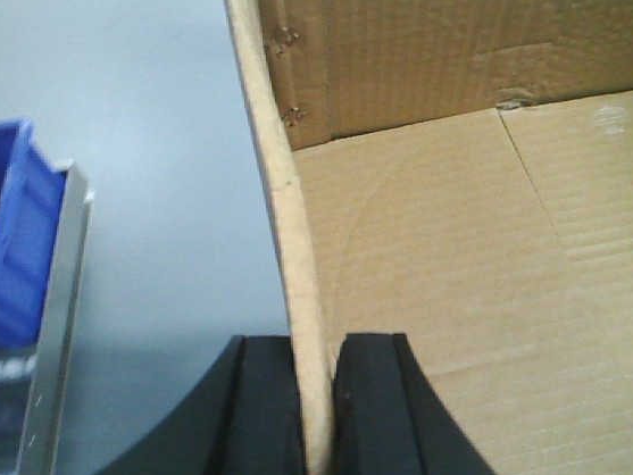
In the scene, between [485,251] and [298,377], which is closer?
[298,377]

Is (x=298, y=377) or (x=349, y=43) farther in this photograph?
(x=349, y=43)

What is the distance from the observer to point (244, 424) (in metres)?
0.08

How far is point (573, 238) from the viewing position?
31.1 cm

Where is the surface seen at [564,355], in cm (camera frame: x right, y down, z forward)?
(12.2, 5.8, 28.5)

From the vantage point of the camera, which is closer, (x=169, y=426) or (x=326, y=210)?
(x=169, y=426)

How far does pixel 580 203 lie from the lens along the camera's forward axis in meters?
0.32

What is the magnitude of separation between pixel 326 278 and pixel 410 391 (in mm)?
216

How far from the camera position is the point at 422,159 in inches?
13.23

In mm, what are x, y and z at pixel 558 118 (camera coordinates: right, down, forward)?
(148, -73, 346)

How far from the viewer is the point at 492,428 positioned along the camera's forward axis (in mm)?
269

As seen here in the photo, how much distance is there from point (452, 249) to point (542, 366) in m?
0.07

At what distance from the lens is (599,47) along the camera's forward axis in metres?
0.32

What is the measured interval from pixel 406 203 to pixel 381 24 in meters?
0.10

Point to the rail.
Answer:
(58, 326)

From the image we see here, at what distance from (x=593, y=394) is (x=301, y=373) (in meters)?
0.23

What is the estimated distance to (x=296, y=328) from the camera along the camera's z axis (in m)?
0.10

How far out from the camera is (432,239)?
1.042ft
